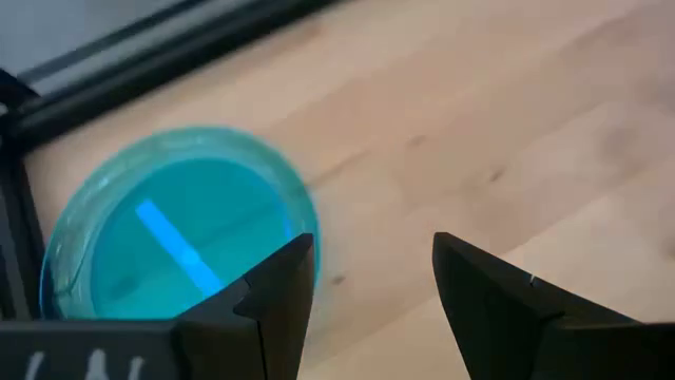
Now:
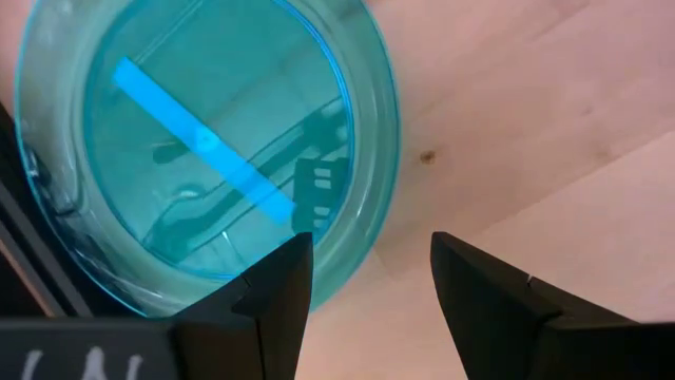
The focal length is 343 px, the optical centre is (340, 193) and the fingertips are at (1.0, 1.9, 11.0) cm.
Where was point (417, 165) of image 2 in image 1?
[330, 286]
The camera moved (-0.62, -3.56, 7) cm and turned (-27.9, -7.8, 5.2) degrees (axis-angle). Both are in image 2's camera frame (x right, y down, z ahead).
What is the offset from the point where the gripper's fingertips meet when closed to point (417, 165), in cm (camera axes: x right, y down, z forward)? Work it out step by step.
In image 1: (330, 286)
Lens distortion: small
With the camera's turn undone = (330, 286) rotated by (27.9, 7.8, -5.2) degrees = (378, 114)
Parallax in y = 114 − 165 = -51 px
Pixels from centre = 114 − 193 = -79 px
Depth = (focal length × move down − pixels from centre × move ahead) / parallax = (343 × (-3.56) − (-79) × 7) / (-51) = (-1221.08 − (-553)) / (-51) = -668.08 / (-51) = 13.1 cm
Right of the camera = (x − centre x) × depth / focal length = (417 − 340) × 13.1 / 343 = 2.9 cm
Down from the camera = (y − centre y) × depth / focal length = (165 − 193) × 13.1 / 343 = -1.1 cm
From the fingertips = (right, down, depth) − fingertips = (2.9, -1.1, 13.1) − (1.0, 1.9, 11.0) = (1.9, -3.0, 2.1) cm
Between the fingers? no
